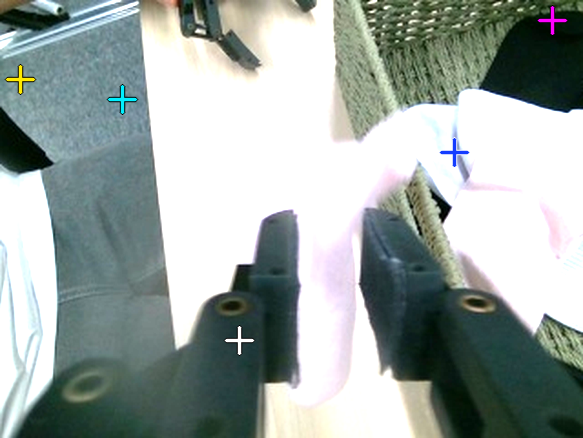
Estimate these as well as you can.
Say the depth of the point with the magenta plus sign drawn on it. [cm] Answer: 32 cm.
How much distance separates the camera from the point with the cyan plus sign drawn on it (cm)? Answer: 119 cm.
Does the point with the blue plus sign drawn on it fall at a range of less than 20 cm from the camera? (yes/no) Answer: No.
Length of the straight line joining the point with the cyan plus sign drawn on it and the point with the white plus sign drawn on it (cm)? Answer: 129 cm.
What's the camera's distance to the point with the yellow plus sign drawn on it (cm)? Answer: 128 cm.
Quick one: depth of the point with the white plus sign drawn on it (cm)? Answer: 6 cm.
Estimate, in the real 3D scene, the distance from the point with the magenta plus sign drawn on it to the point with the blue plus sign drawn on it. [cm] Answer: 15 cm.
